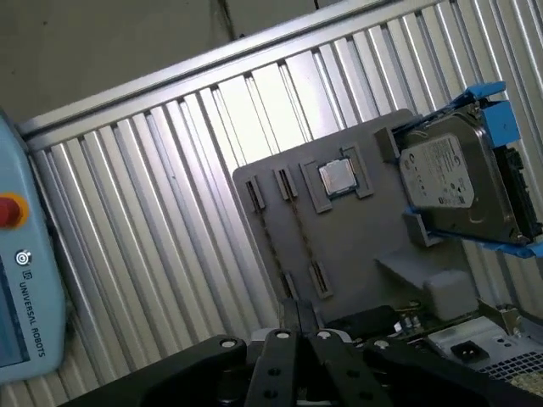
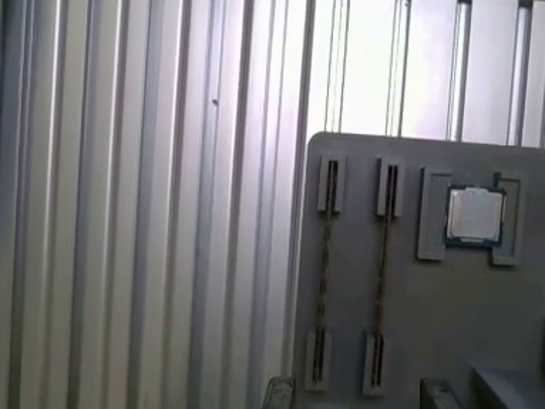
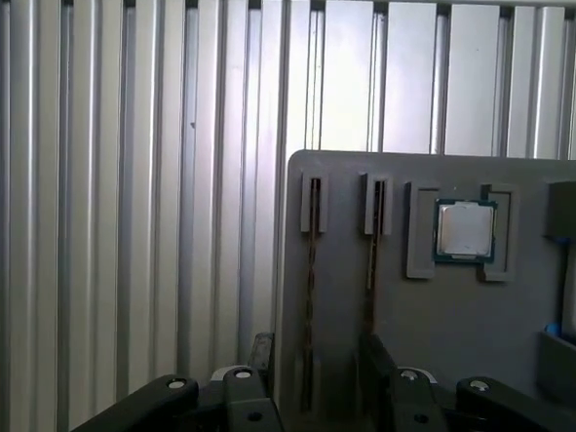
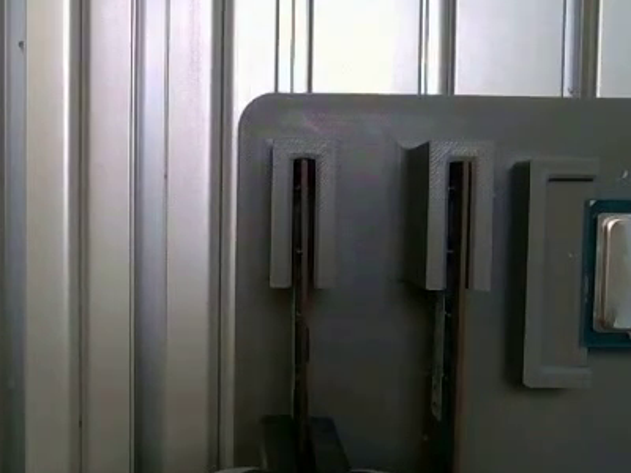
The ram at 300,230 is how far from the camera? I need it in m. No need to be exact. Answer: ~0.15 m
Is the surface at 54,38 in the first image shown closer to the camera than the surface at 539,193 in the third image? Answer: No
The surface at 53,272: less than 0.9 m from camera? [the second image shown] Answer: Yes
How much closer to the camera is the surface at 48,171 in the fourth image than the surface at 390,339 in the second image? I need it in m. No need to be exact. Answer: 0.19 m
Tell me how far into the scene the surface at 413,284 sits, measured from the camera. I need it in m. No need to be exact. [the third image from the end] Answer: ~0.35 m
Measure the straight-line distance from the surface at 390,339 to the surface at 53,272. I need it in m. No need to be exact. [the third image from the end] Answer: ~0.22 m
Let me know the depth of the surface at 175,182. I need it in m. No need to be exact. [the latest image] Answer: ~0.17 m
